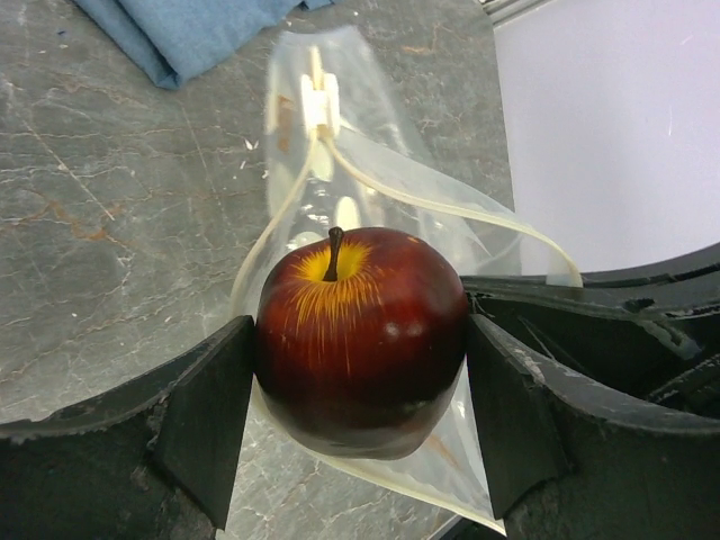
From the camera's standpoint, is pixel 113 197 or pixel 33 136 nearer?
pixel 33 136

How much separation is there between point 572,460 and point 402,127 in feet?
1.50

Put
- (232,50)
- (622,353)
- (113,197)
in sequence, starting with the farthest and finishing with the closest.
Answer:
(232,50) > (113,197) > (622,353)

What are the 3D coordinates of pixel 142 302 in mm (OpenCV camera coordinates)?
(-132, 19, 256)

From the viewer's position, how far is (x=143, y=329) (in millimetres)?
255

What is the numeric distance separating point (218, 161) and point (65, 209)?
0.10 metres

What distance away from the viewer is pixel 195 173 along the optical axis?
290mm

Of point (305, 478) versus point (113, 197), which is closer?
point (113, 197)

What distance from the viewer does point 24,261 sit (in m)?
0.21

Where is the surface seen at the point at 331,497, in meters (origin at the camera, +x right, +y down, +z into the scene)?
(-0.028, 0.183, 0.349)

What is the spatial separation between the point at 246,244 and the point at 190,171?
0.203ft

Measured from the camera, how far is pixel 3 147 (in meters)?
0.21

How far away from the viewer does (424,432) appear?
0.437 ft

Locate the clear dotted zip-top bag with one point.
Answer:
(371, 203)

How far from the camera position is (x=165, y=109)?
0.28 meters

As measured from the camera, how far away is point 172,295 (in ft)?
0.89

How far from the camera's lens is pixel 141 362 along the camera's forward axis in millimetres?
251

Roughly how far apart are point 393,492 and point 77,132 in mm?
377

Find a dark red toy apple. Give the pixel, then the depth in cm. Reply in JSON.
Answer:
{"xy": [360, 327], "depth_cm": 11.6}
